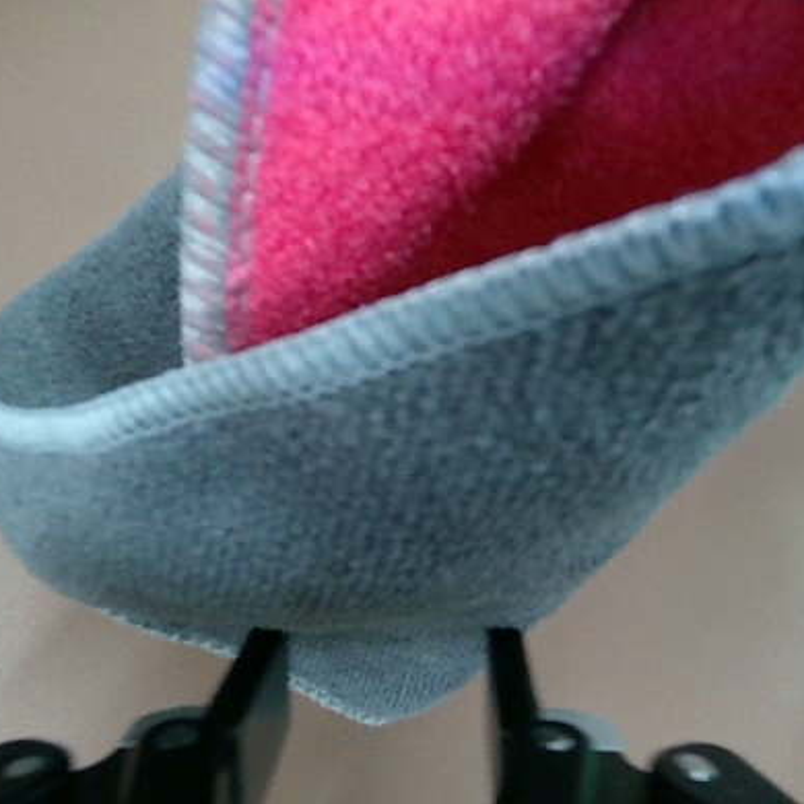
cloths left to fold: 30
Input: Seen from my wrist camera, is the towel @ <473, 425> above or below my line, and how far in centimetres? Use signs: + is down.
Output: -6.2
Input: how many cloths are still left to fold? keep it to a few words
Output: 30 cloths left
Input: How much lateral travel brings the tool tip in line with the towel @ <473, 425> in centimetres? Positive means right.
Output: +1.5
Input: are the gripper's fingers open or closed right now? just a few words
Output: open, fingers apart
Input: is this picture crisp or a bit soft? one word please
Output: soft
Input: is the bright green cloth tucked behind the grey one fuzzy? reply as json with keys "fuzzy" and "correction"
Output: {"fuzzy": true, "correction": "the cloth behind the grey one is pink, not green"}
